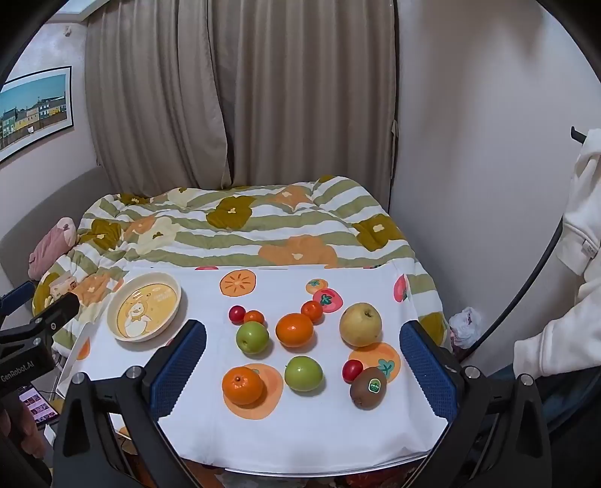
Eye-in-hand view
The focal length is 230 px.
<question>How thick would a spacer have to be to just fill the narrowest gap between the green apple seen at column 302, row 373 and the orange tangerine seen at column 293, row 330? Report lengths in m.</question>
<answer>0.04 meters</answer>
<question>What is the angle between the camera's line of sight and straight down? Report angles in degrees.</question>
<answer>56 degrees</answer>
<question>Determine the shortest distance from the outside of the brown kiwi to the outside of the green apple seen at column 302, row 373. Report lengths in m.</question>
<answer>0.04 meters</answer>
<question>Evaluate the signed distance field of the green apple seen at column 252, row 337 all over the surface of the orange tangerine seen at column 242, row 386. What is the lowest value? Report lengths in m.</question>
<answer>0.04 meters</answer>
